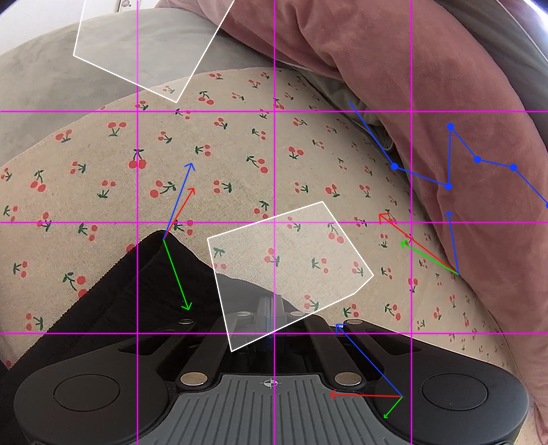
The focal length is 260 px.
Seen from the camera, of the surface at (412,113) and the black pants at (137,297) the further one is the surface at (412,113).
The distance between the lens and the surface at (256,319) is 0.106 meters.
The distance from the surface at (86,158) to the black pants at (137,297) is 0.104 meters.
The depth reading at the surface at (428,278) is 0.218 meters.
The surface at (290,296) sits 0.158 meters from the camera.
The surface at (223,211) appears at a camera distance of 0.166 meters.
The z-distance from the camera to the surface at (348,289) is 0.176 meters.
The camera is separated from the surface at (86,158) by 0.142 meters.
